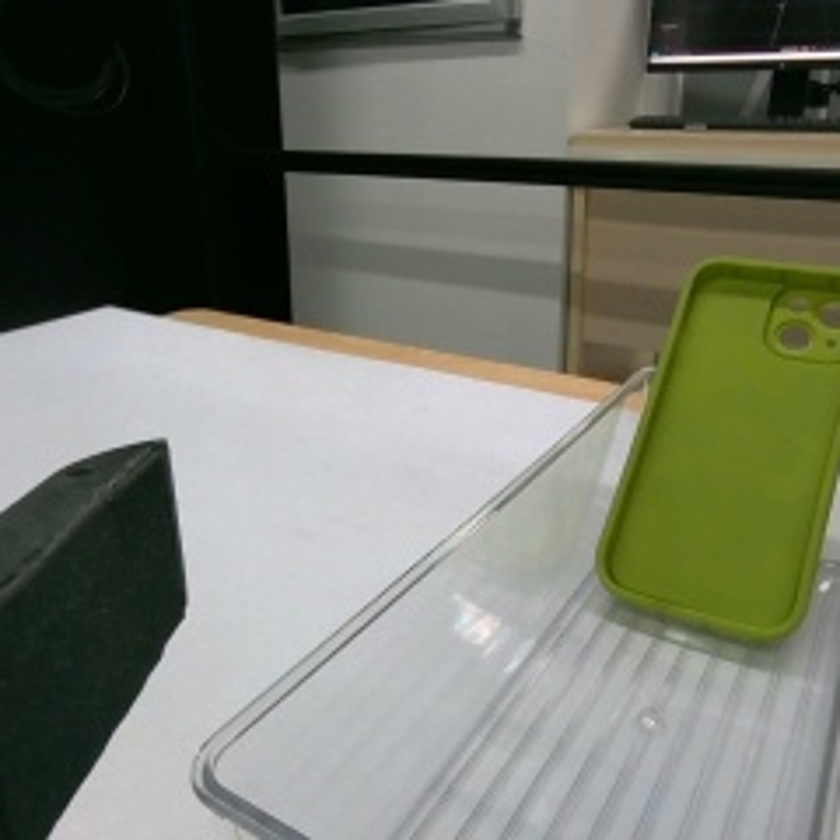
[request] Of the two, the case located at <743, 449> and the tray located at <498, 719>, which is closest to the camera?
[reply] It's the tray.
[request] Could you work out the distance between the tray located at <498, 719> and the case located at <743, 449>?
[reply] Just about 5.5 inches.
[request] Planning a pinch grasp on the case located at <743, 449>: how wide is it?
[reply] I'd say 2.9 inches.
